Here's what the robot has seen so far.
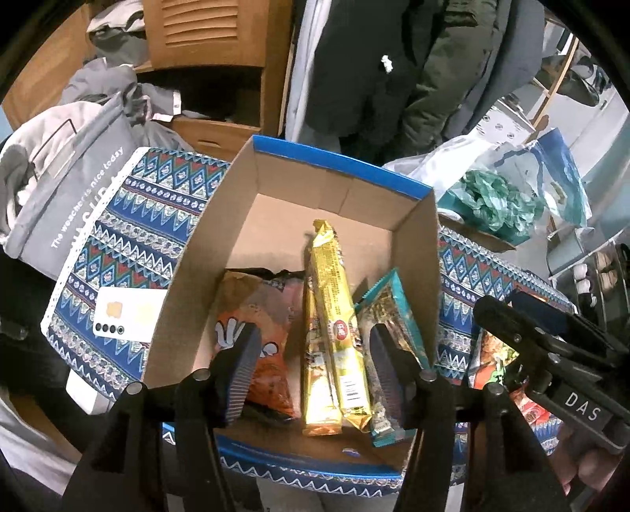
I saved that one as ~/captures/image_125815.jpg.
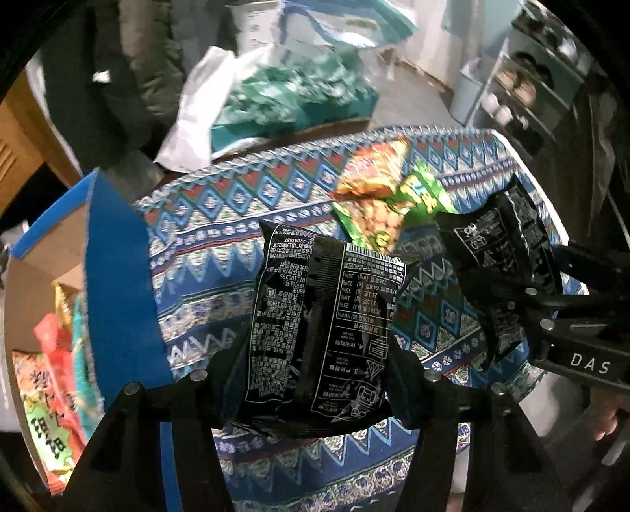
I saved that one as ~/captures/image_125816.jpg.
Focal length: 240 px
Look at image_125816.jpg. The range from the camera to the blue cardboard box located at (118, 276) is 16 cm.
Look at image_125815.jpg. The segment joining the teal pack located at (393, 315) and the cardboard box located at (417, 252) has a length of 9 cm.
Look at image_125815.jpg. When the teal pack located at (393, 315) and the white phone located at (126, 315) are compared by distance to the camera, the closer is the teal pack.
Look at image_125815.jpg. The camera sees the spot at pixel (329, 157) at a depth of 25 cm.
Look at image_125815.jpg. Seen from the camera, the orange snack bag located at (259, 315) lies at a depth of 23 cm.
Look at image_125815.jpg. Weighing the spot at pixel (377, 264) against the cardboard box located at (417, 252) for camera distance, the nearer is the cardboard box located at (417, 252).
